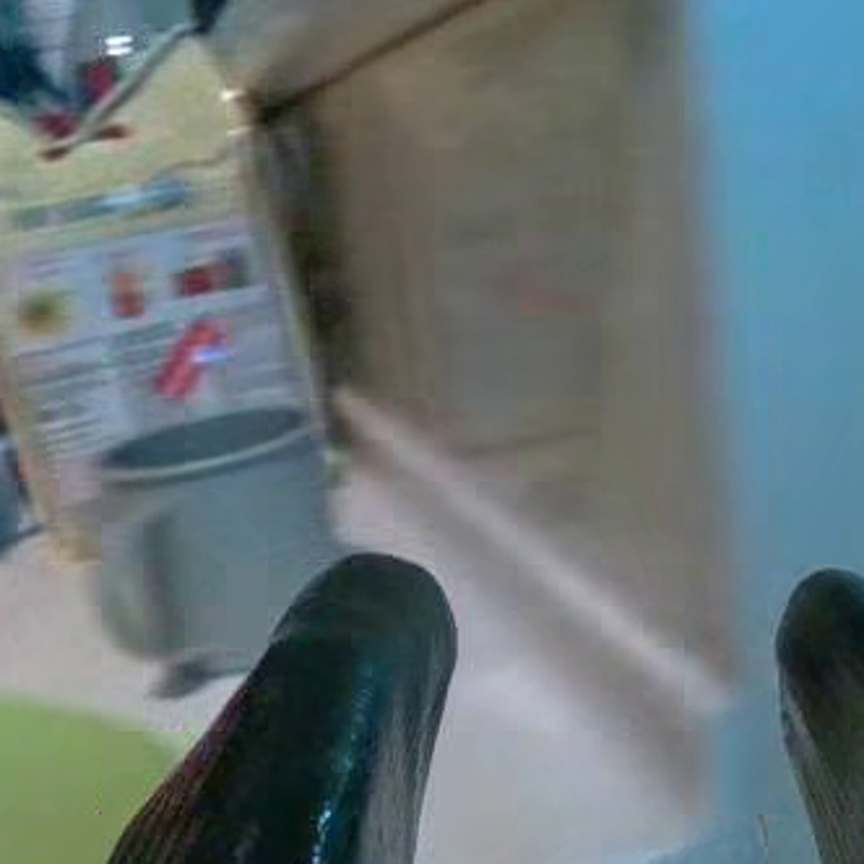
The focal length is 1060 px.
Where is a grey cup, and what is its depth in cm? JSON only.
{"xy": [219, 524], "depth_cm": 35.9}
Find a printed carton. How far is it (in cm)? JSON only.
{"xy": [102, 290], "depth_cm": 49.3}
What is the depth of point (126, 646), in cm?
37.7
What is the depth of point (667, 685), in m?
0.27
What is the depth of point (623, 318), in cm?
25.3
